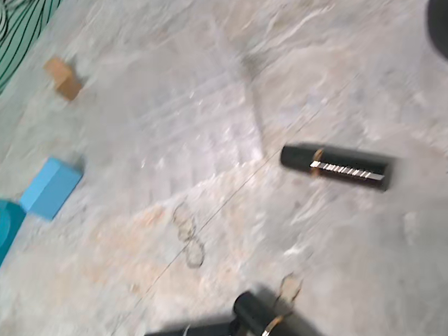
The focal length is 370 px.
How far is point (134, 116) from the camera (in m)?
0.355
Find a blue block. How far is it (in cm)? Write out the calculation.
Position in the image: (44, 197)
Edges: (33, 213), (66, 165)
Size in the image = sqrt((66 - 33)^2 + (213 - 165)^2) = 58 px
Real size: about 5.4 cm
Depth = focal length * real size / size in the image = 370 * 5.4 / 58 = 34.4 cm
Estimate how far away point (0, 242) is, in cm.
37.7
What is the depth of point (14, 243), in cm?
37.9
